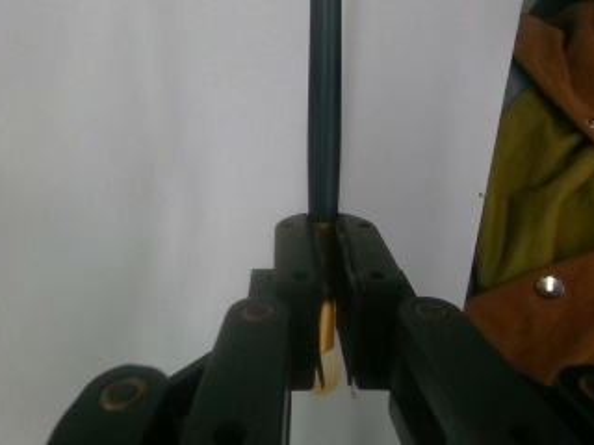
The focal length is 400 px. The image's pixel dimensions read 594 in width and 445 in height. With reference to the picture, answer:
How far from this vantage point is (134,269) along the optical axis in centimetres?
17.4

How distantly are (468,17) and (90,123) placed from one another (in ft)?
0.633

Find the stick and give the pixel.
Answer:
[323,112]

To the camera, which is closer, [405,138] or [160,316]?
[160,316]

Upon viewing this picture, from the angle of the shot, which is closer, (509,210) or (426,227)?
(426,227)

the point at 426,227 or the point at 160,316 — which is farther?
the point at 426,227

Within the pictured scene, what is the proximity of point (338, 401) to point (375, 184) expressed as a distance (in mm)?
102

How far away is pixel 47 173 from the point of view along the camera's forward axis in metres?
0.171

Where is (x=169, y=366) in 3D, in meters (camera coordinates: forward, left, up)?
(0.173, 0.055, -0.063)

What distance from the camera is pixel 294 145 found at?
0.189 metres

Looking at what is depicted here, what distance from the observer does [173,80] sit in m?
0.183

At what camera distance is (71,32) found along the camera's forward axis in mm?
177

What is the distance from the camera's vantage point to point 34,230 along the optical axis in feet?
0.554

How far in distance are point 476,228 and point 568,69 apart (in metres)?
0.162

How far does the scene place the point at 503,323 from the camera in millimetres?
263

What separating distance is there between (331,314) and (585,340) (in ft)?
0.748

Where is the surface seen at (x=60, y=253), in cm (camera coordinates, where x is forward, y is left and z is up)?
(17.0, 10.2, -1.3)

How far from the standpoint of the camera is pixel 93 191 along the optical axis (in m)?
0.174
